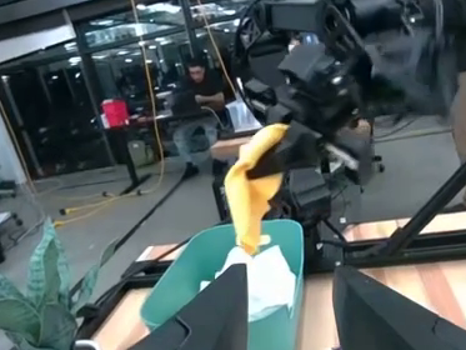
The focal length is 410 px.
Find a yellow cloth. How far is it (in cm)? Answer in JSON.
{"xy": [250, 193], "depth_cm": 43.6}
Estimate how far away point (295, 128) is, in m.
0.423
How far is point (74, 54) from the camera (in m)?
4.727
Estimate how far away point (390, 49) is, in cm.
41.6
